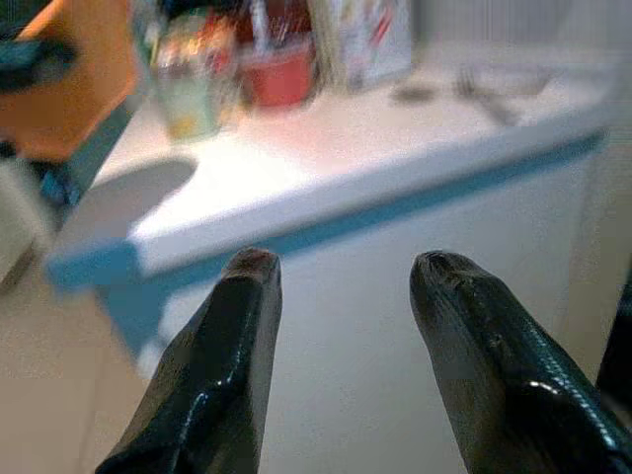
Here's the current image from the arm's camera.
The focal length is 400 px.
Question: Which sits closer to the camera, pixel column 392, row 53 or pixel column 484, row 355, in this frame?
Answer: Going with pixel column 484, row 355.

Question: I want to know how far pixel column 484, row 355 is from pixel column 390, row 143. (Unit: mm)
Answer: Just about 349 millimetres.

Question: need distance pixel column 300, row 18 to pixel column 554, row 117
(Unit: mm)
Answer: I get 441 millimetres.

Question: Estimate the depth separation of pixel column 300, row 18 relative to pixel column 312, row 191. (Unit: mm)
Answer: Roughly 306 millimetres farther from the camera.

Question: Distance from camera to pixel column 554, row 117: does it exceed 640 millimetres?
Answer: No.

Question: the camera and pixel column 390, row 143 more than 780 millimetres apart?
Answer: No.

